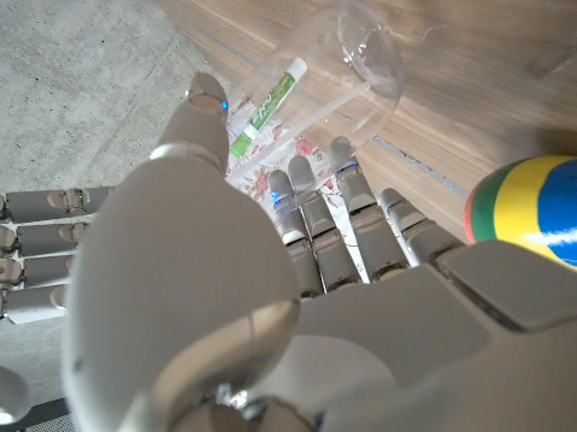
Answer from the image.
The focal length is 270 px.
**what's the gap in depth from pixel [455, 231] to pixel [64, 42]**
By about 23.1 cm.

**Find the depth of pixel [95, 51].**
The camera is 65.0 cm from pixel [95, 51].

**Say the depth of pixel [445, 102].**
Its depth is about 17.4 cm.

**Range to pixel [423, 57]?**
Close to 15.6 cm.

